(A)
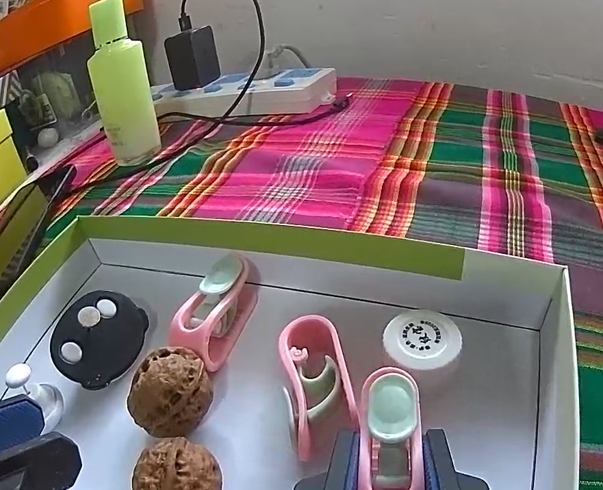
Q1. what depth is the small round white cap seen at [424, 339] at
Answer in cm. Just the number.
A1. 13.1

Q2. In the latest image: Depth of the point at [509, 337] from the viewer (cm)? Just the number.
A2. 14.5

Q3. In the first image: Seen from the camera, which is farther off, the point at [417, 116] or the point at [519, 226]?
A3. point at [417, 116]

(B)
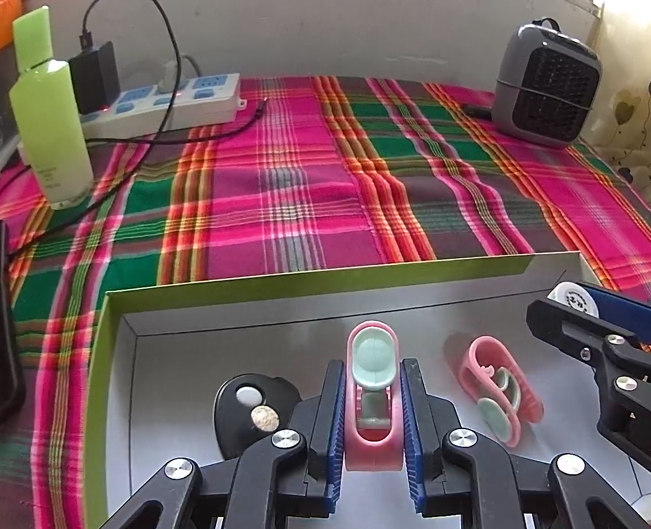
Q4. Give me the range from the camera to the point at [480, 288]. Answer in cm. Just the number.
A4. 17.0

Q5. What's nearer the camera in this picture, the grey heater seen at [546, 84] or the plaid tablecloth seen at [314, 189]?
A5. plaid tablecloth

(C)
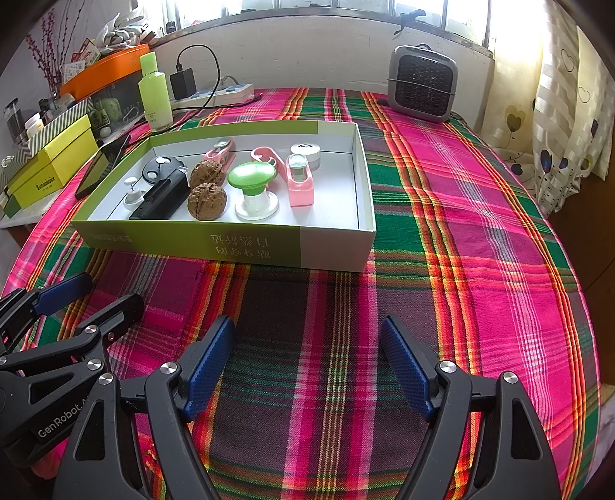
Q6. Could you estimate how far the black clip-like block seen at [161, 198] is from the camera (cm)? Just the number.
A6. 15.9

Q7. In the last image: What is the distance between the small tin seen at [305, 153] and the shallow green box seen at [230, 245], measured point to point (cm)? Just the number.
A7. 10.9

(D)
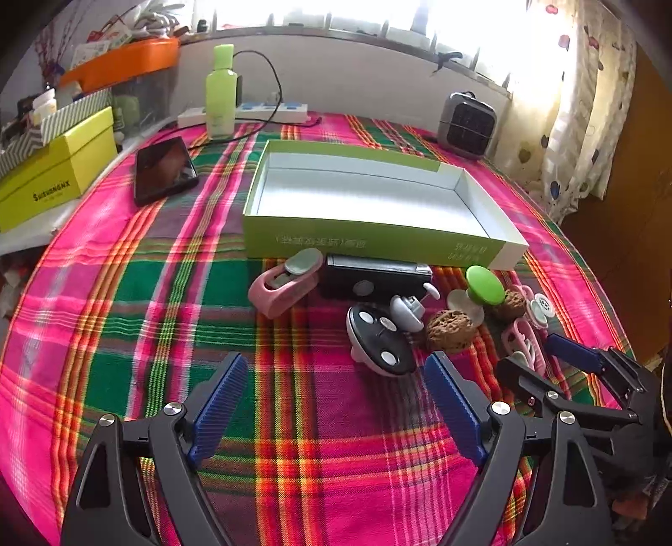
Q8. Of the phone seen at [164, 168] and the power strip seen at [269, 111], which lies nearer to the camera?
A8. phone

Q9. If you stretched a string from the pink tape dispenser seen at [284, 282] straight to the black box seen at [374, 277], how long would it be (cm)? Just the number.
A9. 5.2

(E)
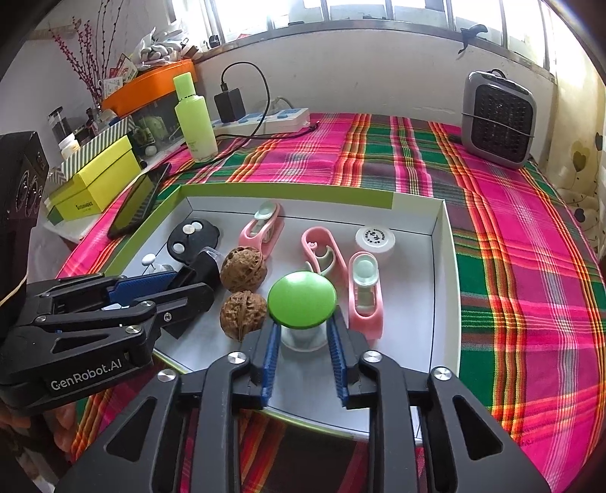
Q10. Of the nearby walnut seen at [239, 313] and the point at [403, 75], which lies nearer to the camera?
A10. nearby walnut seen at [239, 313]

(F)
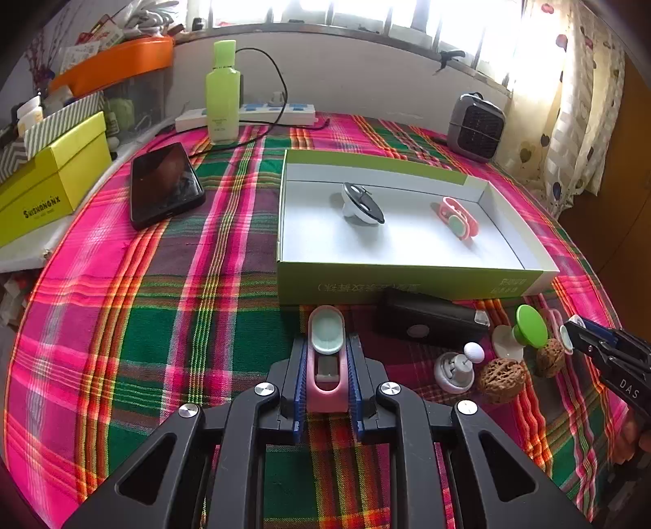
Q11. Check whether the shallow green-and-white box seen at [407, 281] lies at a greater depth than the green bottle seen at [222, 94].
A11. nope

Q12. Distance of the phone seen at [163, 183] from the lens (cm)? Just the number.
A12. 20.2

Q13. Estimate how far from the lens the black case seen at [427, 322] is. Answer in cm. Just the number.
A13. 12.4

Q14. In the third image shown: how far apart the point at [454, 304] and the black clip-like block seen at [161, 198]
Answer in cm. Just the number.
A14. 22.2

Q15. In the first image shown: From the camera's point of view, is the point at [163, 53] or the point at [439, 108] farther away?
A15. point at [163, 53]

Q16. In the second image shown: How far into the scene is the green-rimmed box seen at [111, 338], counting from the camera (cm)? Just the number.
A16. 12.8

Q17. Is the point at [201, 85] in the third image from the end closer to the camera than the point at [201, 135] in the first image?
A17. nope

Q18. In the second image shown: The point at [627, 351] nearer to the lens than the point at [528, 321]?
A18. yep

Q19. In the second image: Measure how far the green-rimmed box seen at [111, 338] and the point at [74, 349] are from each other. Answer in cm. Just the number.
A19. 4.8

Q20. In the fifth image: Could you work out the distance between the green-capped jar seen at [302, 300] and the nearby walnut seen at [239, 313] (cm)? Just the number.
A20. 3.7

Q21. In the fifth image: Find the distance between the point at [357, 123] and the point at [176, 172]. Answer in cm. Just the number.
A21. 32.1

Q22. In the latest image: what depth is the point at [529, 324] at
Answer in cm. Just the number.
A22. 12.0

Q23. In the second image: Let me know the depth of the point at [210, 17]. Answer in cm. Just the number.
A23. 37.3

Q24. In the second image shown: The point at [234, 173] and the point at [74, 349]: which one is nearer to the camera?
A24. point at [74, 349]

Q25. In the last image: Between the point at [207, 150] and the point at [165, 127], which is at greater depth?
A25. point at [165, 127]

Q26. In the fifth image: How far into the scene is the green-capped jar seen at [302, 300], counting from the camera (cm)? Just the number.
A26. 11.1

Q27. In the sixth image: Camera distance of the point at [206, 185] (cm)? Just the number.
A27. 22.0

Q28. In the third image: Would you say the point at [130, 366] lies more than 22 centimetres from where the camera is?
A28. nope

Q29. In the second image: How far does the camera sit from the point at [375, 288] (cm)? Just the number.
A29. 15.5

